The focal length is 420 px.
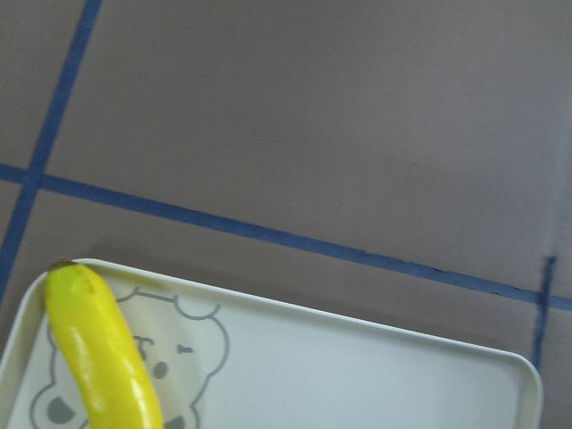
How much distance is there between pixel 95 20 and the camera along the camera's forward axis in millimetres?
279

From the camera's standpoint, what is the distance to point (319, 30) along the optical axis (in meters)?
0.319

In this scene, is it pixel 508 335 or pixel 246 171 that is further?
pixel 508 335

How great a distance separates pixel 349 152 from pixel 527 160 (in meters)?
0.163

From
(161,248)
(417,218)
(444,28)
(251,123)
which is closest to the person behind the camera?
(161,248)

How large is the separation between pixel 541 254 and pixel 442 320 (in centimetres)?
10.9

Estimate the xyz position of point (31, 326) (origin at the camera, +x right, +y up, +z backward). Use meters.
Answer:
(-0.154, -0.066, -0.250)

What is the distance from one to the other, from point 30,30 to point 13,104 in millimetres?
50

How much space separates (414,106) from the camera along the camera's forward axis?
1.093 feet

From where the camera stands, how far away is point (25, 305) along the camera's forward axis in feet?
0.800

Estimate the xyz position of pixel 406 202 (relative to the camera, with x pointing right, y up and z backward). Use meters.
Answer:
(0.093, 0.011, -0.324)

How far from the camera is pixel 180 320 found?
0.274m

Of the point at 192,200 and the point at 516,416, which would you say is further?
the point at 516,416

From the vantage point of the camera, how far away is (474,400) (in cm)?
32.0

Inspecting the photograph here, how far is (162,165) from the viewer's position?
0.282m

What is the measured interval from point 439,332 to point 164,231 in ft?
0.718

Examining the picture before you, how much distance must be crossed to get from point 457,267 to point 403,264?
0.154 feet

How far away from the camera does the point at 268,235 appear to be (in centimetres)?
29.6

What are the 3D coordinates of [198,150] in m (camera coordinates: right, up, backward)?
(-0.061, 0.046, -0.289)

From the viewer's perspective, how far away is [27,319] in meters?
0.247

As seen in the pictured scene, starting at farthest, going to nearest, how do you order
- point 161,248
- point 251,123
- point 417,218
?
1. point 417,218
2. point 251,123
3. point 161,248

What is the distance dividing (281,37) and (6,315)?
0.864 feet

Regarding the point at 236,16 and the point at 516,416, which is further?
the point at 516,416
